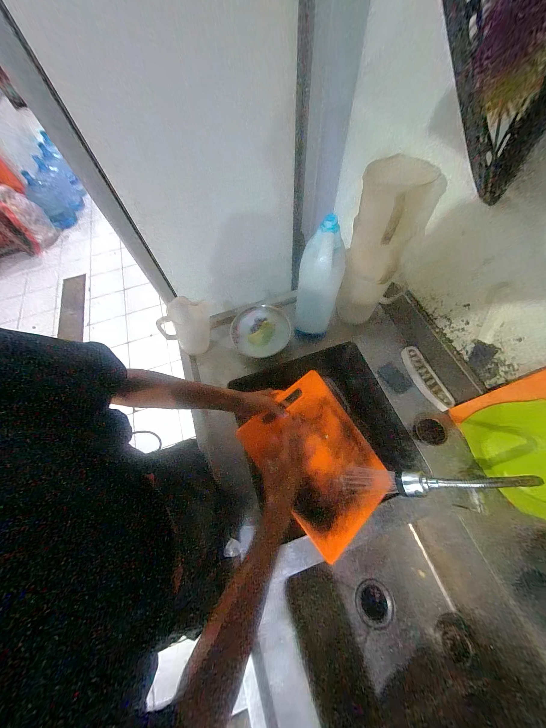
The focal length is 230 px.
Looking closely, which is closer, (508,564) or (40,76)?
(40,76)

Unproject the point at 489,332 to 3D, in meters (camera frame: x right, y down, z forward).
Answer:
(0.515, -0.076, 0.553)

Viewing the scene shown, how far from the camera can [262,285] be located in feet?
3.39

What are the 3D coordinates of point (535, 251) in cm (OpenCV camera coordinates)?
(49.9, -21.5, 44.2)

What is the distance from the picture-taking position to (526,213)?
432 millimetres

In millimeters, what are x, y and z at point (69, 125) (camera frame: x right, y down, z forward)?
(-425, -499, 485)

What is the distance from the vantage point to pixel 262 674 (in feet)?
1.59

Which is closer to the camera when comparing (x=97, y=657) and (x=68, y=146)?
(x=97, y=657)

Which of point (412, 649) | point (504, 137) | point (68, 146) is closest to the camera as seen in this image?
point (504, 137)

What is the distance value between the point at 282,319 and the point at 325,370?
0.755 feet

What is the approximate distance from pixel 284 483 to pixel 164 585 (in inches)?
10.30

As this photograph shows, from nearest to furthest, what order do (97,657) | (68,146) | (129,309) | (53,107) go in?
(97,657)
(53,107)
(68,146)
(129,309)

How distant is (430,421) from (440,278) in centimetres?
40.2

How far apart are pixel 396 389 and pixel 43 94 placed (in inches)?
41.72

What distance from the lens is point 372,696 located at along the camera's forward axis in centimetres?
57.0

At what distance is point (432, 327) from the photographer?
702 millimetres

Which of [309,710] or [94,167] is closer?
[309,710]

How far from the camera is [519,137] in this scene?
0.40 metres

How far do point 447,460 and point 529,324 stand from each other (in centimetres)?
36.7

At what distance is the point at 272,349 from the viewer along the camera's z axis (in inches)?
30.69

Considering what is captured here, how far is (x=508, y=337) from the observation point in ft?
1.69

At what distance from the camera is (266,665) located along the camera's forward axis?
0.49 m

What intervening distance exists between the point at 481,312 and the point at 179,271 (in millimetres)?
996
